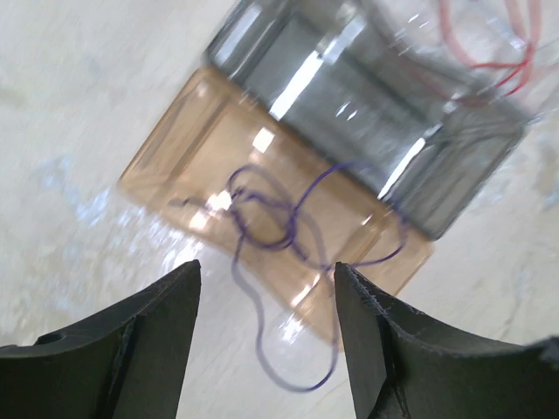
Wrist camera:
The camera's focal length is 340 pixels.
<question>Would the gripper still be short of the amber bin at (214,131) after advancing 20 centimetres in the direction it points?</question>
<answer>no</answer>
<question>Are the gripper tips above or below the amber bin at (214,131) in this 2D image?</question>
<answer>below</answer>
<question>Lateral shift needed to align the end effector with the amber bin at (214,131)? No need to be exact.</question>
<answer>0.04 metres to the left</answer>
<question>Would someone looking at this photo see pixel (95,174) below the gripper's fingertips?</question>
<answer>no</answer>
